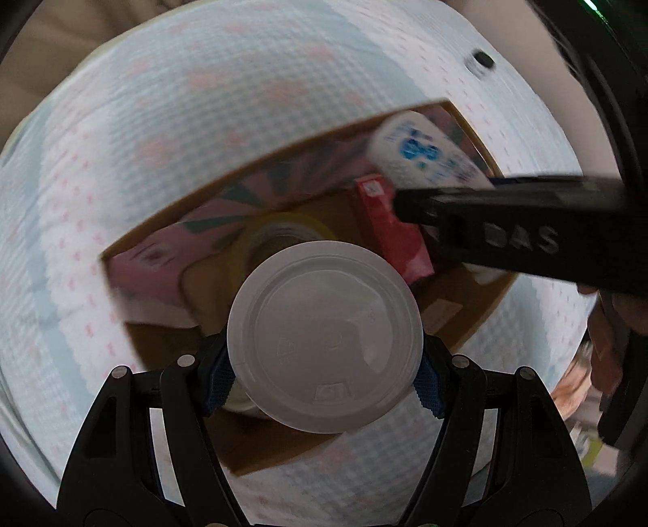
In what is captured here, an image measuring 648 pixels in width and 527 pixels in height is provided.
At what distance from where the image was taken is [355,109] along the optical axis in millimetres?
277

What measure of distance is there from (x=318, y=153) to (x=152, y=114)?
26.3 cm

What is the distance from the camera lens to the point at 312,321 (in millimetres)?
91

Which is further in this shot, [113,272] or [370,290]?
[113,272]

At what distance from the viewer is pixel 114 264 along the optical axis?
0.127 metres

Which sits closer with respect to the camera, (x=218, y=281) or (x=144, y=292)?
(x=144, y=292)

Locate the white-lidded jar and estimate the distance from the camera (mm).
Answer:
[324, 345], 88 mm

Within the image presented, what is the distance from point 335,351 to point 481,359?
26.1 centimetres

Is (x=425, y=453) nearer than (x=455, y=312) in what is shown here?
No

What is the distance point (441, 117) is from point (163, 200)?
0.297 metres

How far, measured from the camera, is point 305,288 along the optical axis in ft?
0.311

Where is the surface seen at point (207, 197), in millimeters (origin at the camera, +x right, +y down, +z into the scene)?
(-77, -38, 148)

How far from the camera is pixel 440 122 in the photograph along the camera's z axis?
0.199 metres

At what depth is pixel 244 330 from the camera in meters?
0.088

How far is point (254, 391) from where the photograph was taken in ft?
0.262

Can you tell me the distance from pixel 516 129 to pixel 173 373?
590mm

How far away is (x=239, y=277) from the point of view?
0.193 meters

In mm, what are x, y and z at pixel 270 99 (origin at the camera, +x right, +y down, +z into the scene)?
(-67, -191, 261)
